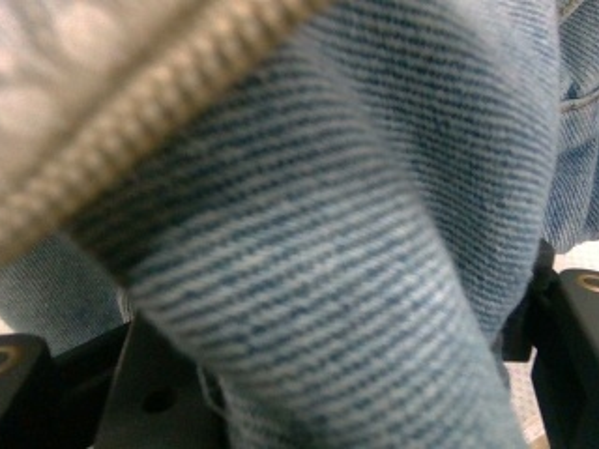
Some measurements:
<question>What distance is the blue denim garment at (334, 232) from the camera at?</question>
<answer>4.4 cm</answer>
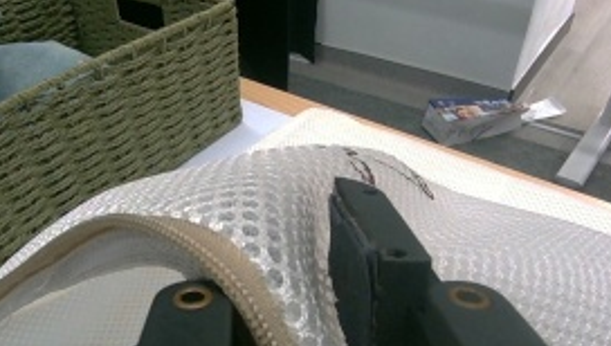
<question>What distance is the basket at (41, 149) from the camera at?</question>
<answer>29.9 cm</answer>
